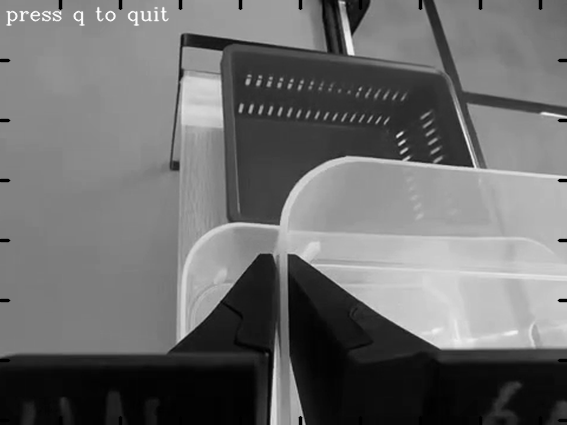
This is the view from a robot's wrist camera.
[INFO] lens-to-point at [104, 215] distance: 37.5 centimeters
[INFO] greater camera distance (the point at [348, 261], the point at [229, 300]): The point at [348, 261]
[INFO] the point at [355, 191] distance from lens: 14.7 centimeters
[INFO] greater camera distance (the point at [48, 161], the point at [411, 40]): The point at [411, 40]
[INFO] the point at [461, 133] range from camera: 25.6 centimeters
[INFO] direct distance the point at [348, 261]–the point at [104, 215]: 29.1 centimeters
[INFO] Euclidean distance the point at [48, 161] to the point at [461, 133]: 37.6 centimeters
